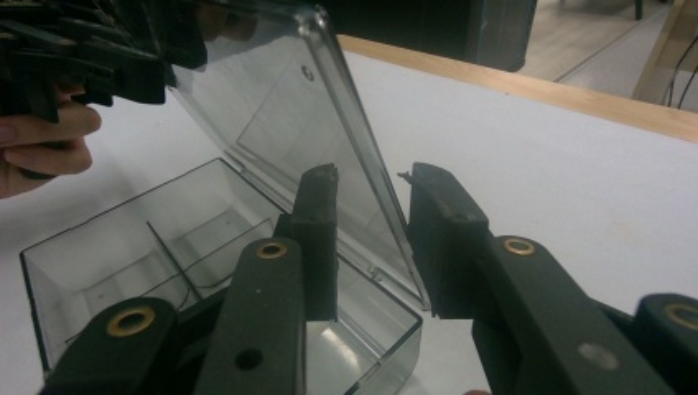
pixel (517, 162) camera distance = 0.29 metres.
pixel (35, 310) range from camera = 0.16 metres.
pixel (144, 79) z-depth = 0.18 metres.
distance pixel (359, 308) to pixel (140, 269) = 0.15 metres.
